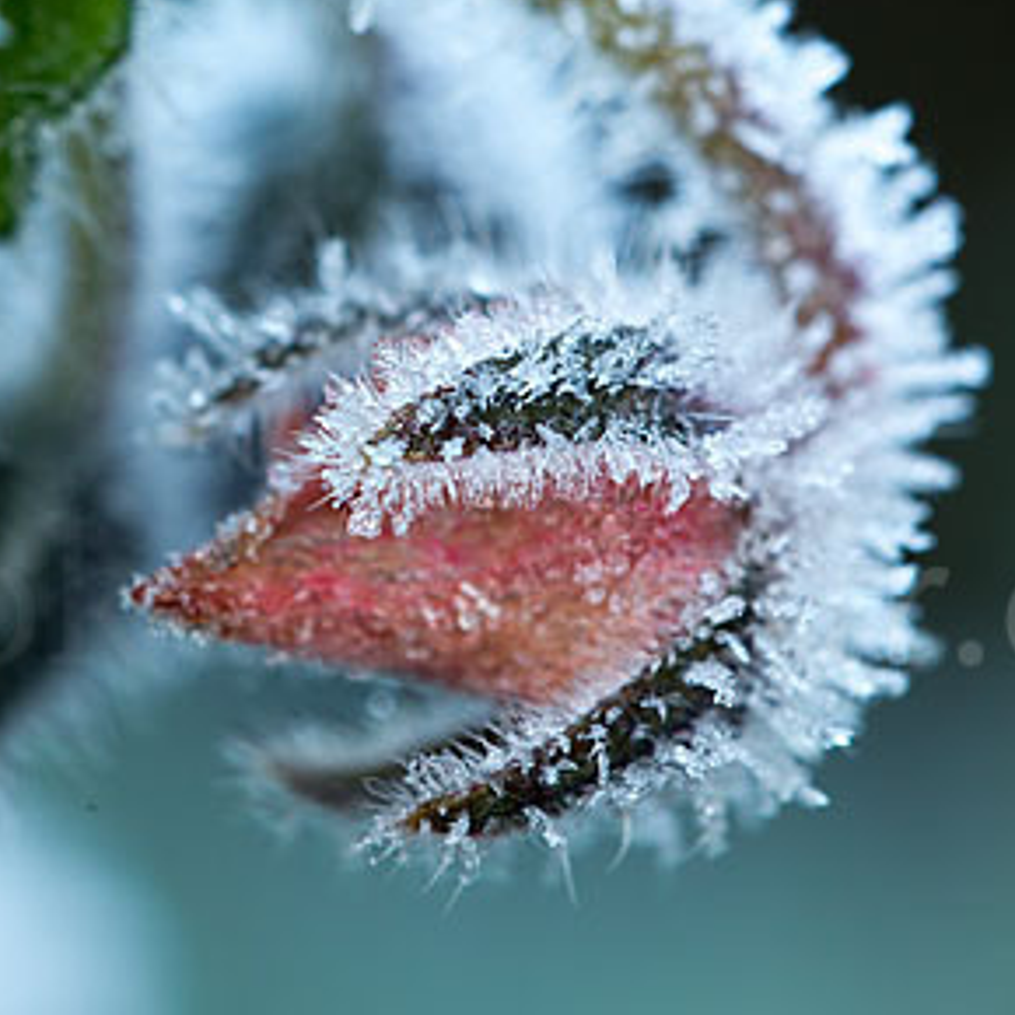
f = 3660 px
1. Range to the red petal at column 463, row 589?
0.06 metres
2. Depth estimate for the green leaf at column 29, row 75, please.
0.06 metres
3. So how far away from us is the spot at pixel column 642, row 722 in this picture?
0.06 metres
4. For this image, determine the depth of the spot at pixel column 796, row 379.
0.06 metres
